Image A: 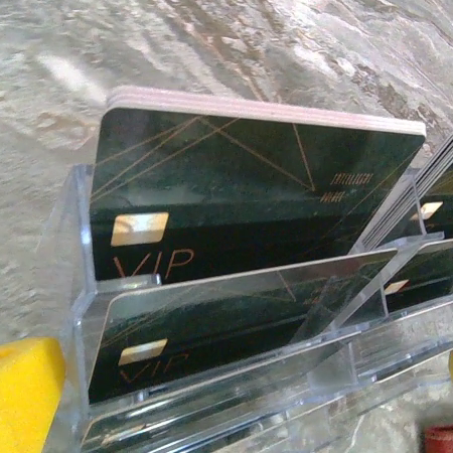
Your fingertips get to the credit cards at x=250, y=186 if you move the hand 0.3 centimetres to the left, 3.6 centimetres up and 1.9 centimetres forward.
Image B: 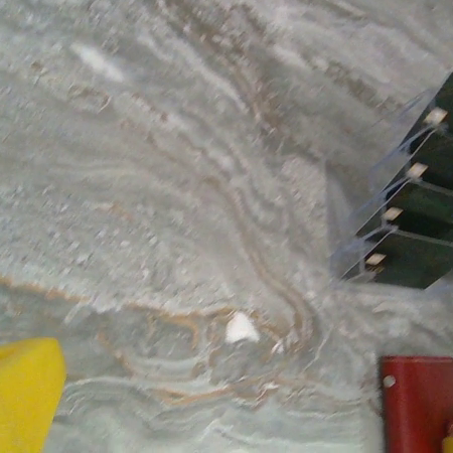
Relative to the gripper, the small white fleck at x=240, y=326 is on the left.
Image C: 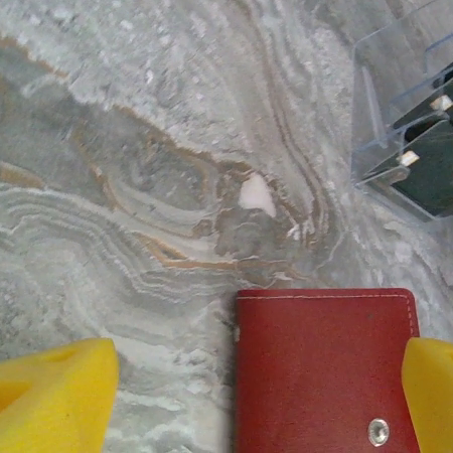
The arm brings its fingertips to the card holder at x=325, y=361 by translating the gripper 2.5 centimetres to the right, 4.2 centimetres down and 4.0 centimetres forward.
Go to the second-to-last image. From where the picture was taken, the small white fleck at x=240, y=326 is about 23.1 centimetres away.
